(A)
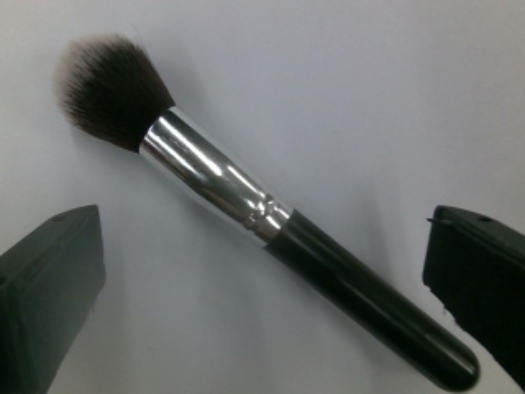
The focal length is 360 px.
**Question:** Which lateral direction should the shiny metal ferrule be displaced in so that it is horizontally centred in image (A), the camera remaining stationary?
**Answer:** right

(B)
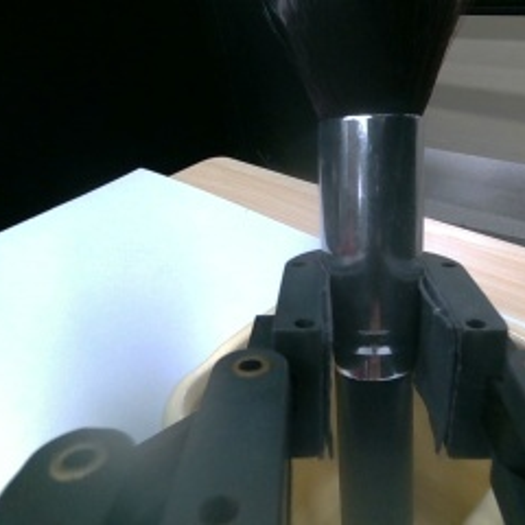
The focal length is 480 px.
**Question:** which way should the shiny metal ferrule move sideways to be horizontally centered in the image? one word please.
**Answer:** left

